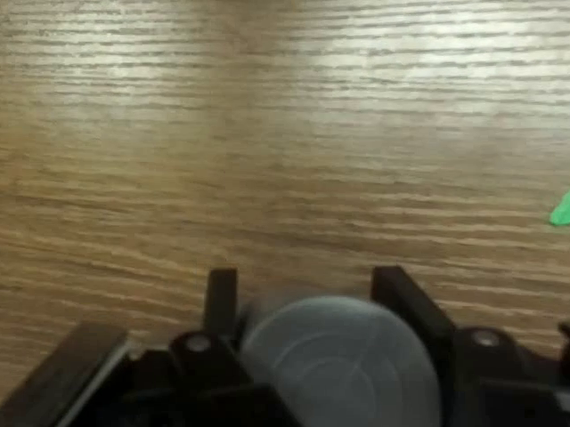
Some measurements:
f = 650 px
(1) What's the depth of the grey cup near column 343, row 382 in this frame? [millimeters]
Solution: About 140 millimeters
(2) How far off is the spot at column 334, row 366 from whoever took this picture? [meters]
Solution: About 0.14 meters
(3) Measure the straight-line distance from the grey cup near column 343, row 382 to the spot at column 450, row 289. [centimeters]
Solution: About 8 centimeters
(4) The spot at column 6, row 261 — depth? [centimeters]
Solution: About 22 centimeters
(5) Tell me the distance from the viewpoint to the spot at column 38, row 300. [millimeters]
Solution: About 218 millimeters
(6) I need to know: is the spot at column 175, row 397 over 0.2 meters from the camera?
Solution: Nope
